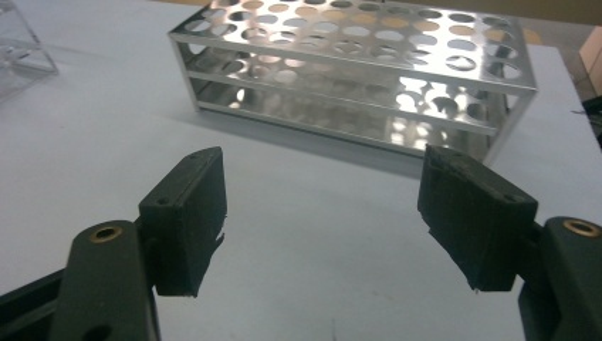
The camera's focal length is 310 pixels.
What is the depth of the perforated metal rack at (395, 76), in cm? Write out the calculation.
Physical span ~ 23.8 cm
Opposite edges: (173, 46), (531, 95)
Apparent span = sqrt((531 - 173)**2 + (95 - 46)**2) = 361 px
Depth = focal length * physical span / apparent span = 310 * 23.8 / 361 = 20.4 cm
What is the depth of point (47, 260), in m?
0.184
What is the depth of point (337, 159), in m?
0.234
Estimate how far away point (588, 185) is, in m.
0.212
